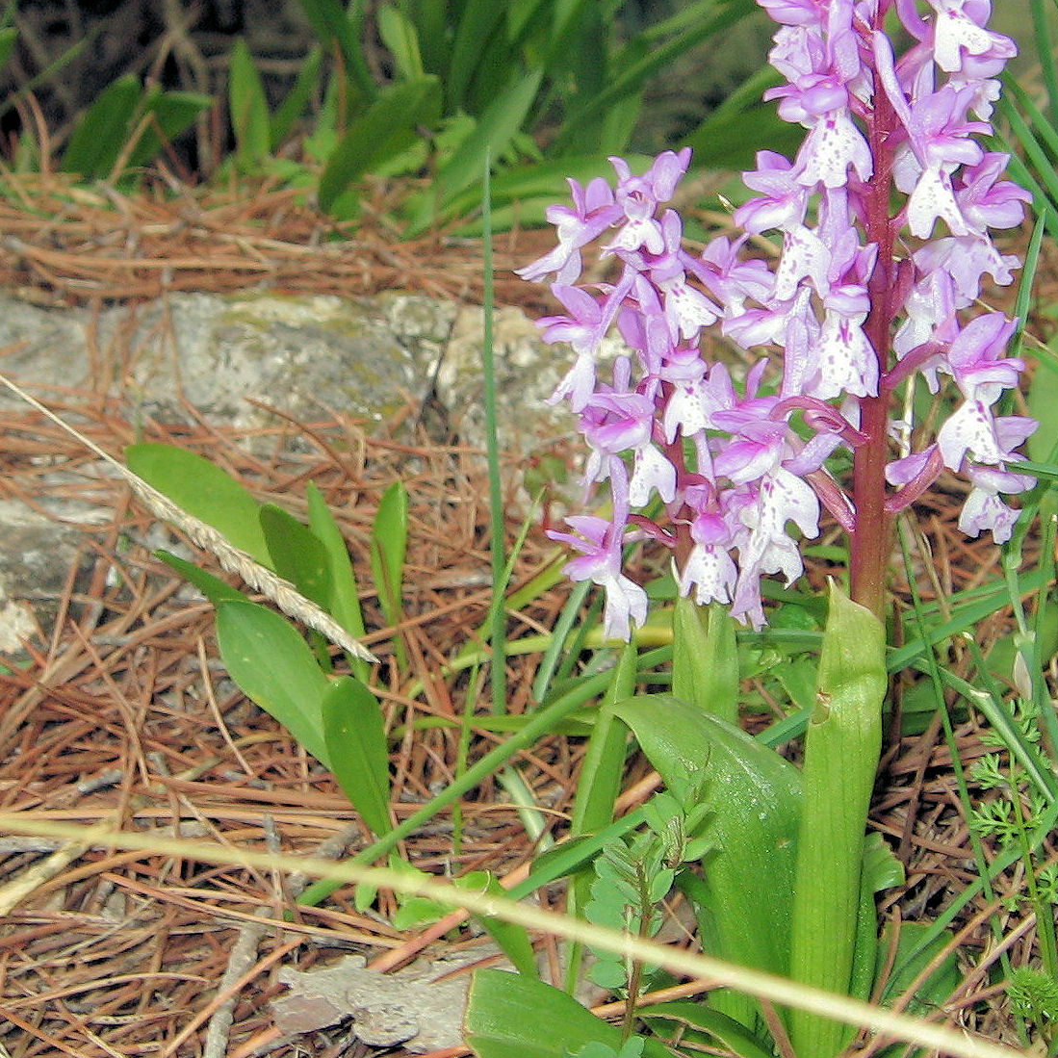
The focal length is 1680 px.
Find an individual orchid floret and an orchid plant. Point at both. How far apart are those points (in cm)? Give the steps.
Individual orchid floret: pixel (604, 572), depth ≈ 27.3 cm
Orchid plant: pixel (812, 377), depth ≈ 24.0 cm
Offset across the image ≈ 4.1 cm
Depth offset = 27.3 - 24.0 = 3.3 cm
Total distance = √(offset across the image² + depth offset²) = √(4.1² + 3.3²) = 5.3 cm
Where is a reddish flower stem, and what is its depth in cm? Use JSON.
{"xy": [874, 409], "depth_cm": 24.4}
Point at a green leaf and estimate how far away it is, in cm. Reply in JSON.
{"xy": [837, 816], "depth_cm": 24.1}
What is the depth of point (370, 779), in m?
0.294
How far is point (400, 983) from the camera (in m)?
0.274
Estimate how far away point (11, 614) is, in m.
0.344
